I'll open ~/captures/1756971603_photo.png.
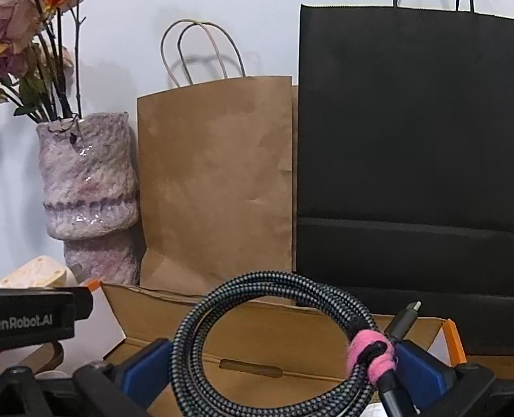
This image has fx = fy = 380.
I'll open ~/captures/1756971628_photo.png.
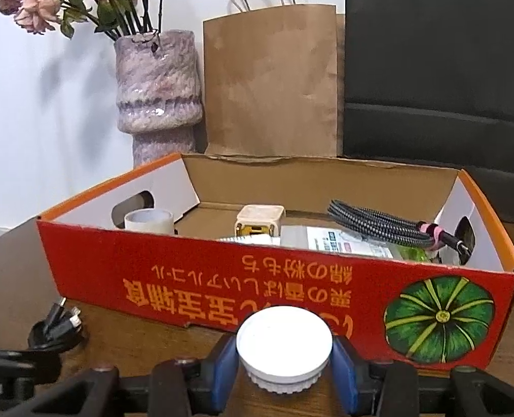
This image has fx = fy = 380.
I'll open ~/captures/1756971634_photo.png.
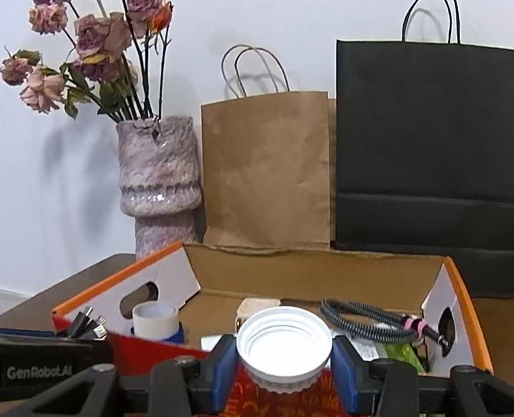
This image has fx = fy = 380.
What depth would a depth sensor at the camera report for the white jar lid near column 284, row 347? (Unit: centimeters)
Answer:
~13.9 cm
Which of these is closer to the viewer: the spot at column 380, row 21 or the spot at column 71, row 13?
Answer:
The spot at column 380, row 21
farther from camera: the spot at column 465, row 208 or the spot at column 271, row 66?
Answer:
The spot at column 271, row 66
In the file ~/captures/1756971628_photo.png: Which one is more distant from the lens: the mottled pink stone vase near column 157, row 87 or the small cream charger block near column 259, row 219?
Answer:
The mottled pink stone vase
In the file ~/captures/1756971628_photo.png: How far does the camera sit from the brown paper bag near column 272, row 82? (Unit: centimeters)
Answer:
~50.3 cm
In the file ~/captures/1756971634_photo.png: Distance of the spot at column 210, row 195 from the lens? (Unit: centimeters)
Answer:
~60.4 cm
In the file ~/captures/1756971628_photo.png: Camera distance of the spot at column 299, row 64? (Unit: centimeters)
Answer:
~48.5 cm
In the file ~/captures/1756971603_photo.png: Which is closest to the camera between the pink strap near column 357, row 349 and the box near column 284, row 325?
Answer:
The pink strap
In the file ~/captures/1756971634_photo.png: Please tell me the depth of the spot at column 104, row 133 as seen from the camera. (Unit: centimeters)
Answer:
~71.5 cm
